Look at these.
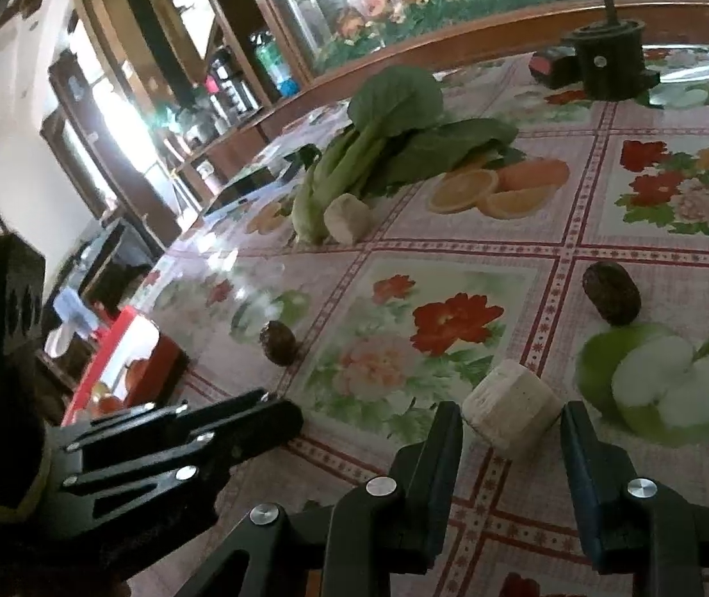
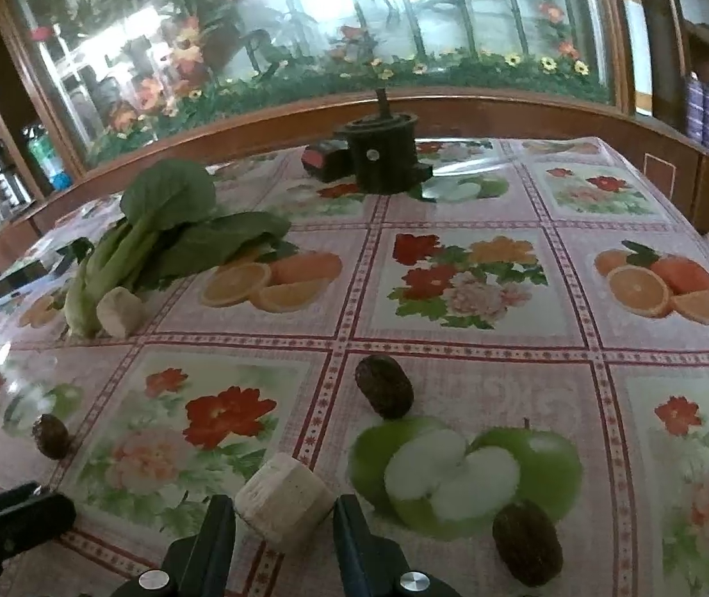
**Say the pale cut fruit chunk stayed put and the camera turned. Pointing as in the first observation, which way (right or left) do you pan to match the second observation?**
Right.

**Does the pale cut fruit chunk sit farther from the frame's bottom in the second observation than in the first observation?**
No.

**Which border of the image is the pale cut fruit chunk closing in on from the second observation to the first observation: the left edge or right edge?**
Right edge.

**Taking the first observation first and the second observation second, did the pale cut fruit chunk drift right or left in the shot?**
Left.

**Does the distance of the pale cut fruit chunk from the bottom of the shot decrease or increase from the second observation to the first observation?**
Increase.

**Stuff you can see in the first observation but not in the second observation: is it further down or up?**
Down.

